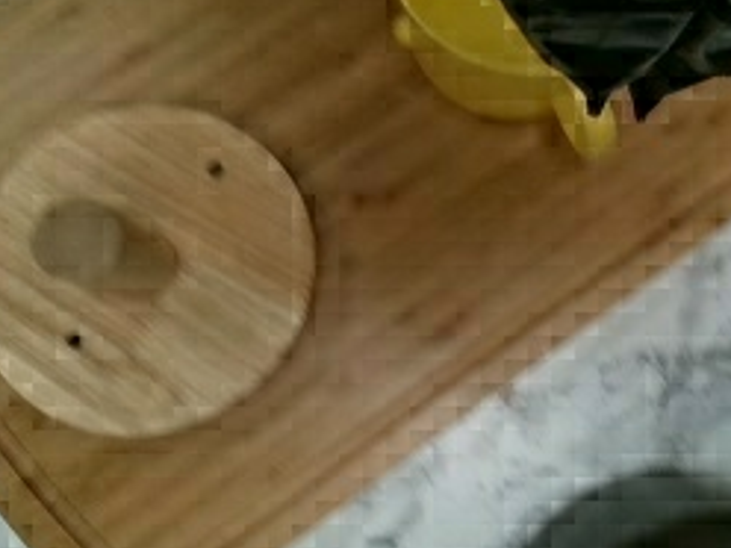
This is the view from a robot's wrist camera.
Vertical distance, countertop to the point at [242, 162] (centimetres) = 4.2
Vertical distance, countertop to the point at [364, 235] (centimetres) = 1.6
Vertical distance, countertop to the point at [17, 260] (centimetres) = 4.1
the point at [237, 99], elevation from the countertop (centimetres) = 1.5
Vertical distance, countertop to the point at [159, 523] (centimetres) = 1.8
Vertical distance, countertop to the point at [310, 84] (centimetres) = 1.5
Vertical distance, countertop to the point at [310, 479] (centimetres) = 1.7
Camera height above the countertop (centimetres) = 42.0
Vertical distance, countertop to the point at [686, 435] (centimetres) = 0.0
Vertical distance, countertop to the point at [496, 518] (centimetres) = 0.0
